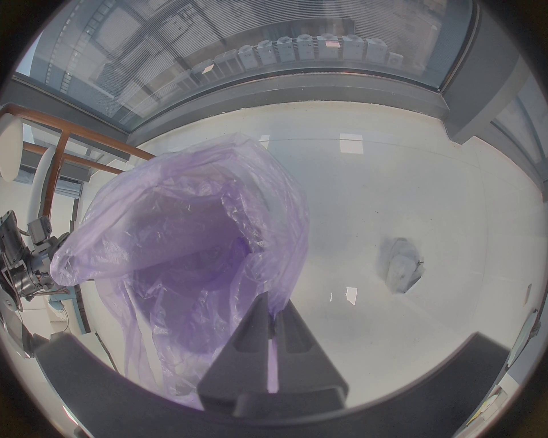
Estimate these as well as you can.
> distance from camera to the spot at (x=204, y=118)? A rough figure will do.
42 cm
> dist the spot at (x=374, y=236) to the spot at (x=310, y=104)? A rough figure will do.
37 cm
> Estimate the camera's range to the spot at (x=330, y=254). A rough figure will do.
30 cm
